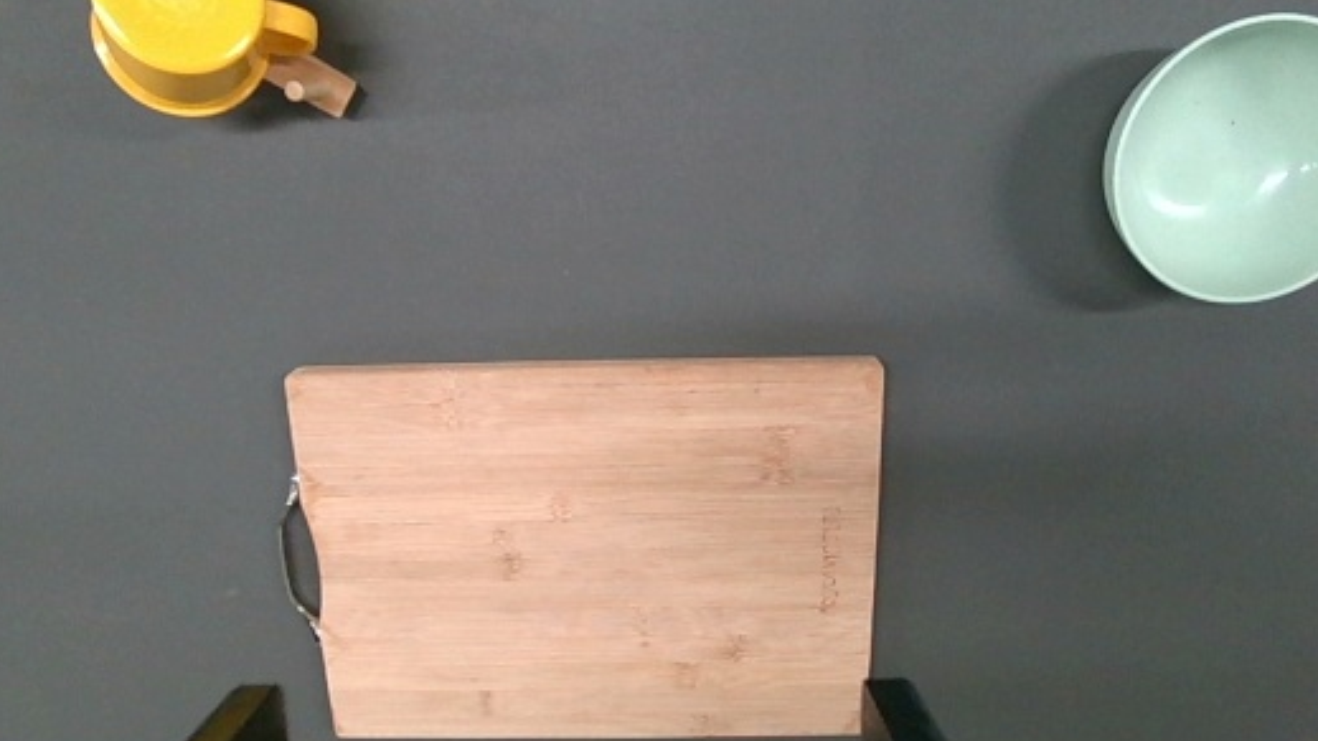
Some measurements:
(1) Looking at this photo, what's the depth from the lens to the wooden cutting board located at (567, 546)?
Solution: 0.574 meters
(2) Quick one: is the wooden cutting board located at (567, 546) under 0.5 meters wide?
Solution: yes
